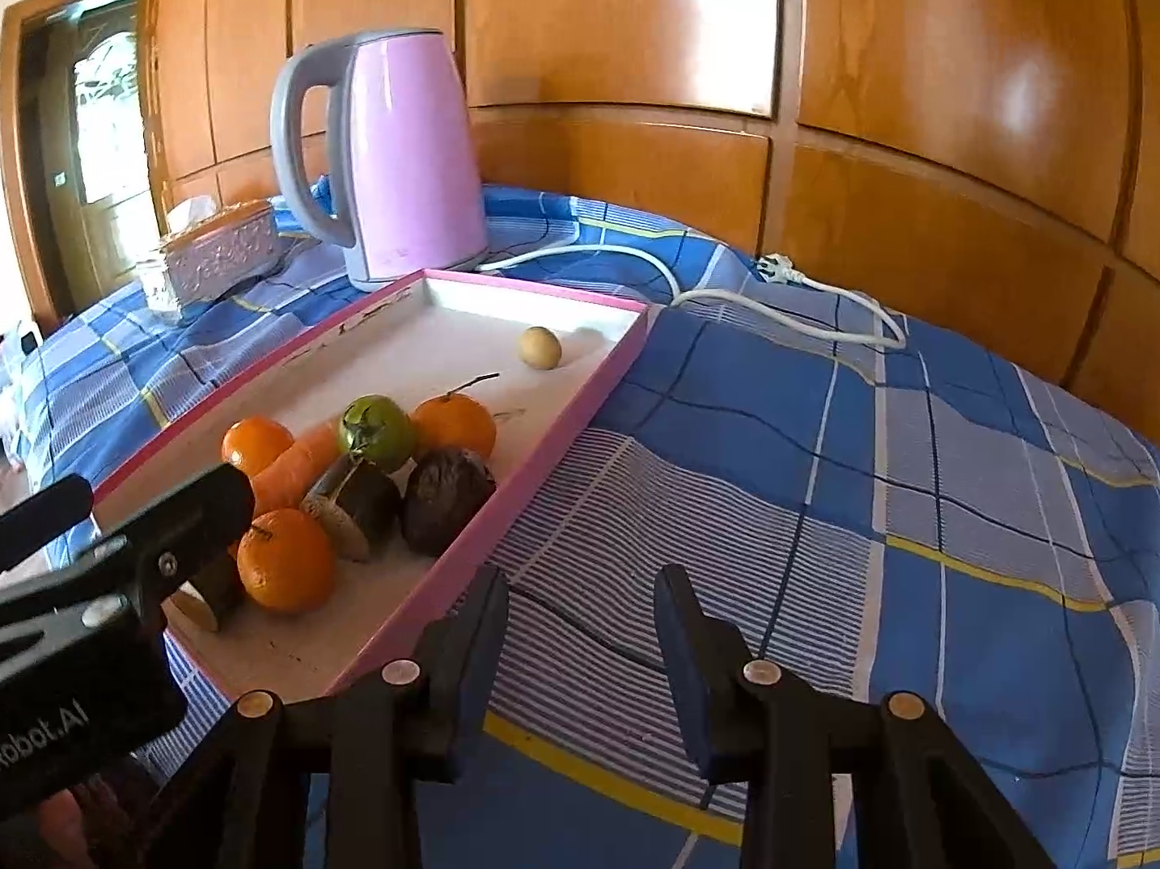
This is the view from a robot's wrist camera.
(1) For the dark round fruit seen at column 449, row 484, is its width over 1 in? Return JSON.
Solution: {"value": true}
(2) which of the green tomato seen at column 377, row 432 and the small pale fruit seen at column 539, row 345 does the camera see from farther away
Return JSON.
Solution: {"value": "small pale fruit"}
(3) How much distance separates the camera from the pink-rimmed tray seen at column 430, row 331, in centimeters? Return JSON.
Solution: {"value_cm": 33.8}
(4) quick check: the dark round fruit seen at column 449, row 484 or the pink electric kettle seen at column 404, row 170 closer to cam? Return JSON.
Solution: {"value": "dark round fruit"}
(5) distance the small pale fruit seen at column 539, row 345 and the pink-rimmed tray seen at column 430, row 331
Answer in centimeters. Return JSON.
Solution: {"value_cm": 10.1}
